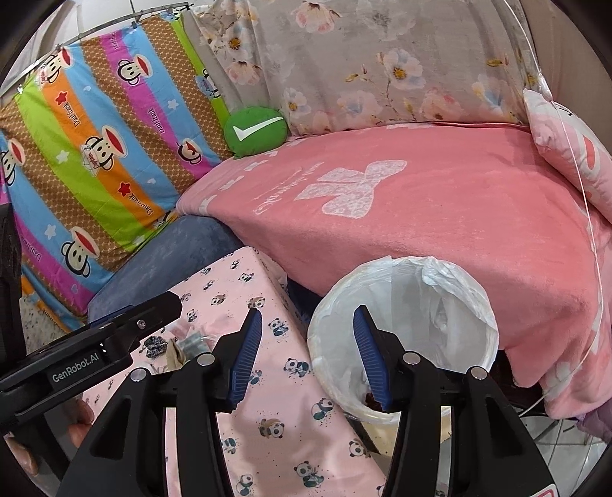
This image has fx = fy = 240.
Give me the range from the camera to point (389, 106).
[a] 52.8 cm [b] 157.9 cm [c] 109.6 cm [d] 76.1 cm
[d]
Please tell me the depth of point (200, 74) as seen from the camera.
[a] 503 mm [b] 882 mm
[b]
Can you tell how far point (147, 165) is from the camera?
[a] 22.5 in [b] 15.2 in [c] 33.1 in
[c]
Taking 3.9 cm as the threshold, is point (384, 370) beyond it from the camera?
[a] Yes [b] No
[a]
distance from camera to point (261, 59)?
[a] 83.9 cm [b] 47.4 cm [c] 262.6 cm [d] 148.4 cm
[a]
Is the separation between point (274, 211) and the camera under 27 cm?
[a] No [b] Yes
[a]
